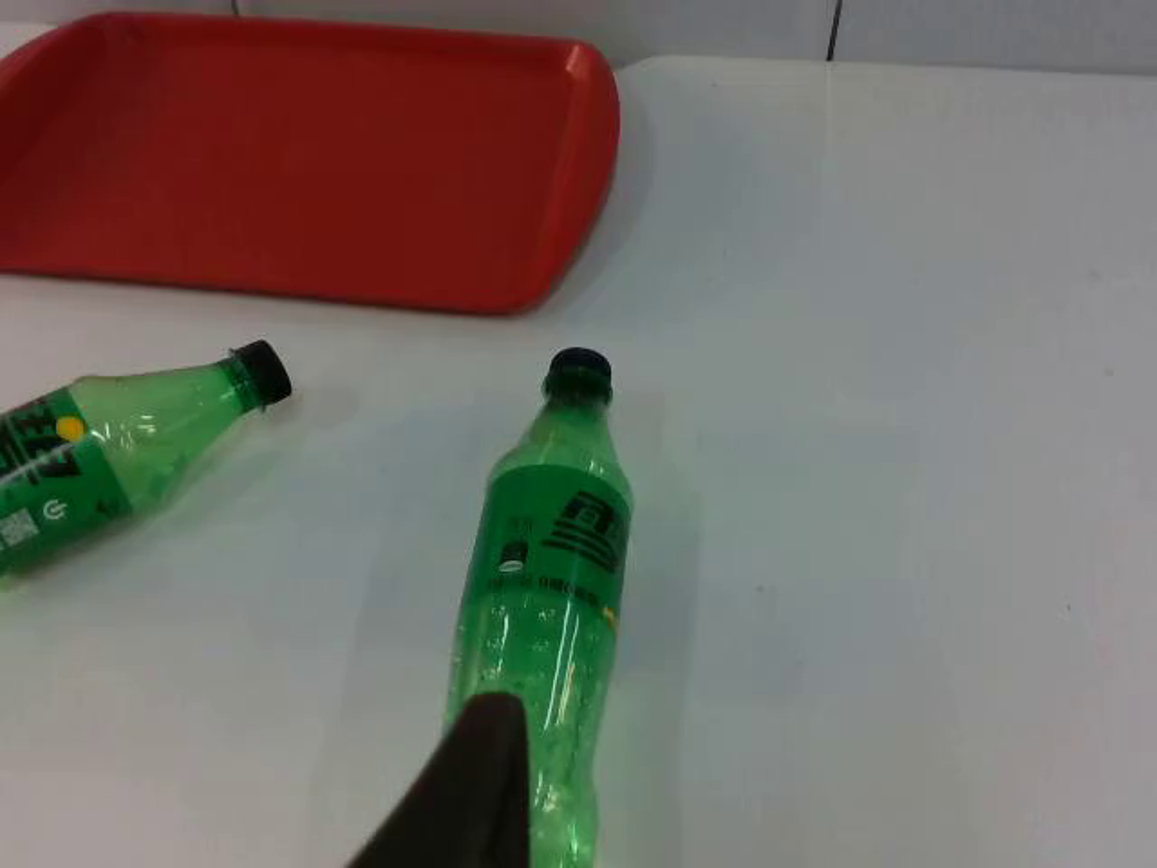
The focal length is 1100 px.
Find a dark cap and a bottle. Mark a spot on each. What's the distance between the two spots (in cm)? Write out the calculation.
Dark cap: at (259, 360), depth ≈ 49.3 cm
Bottle: at (545, 586), depth ≈ 39.3 cm
Offset in the image plane ≈ 15.8 cm
Depth offset = 49.3 − 39.3 = 10.0 cm
Total distance = √(offset in the image plane² + depth offset²) = √(15.8² + 10.0²) = 18.7 cm
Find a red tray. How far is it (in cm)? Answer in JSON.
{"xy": [279, 158], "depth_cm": 65.8}
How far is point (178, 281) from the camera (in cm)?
58.5
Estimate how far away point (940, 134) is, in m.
0.67
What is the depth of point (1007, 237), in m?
0.61
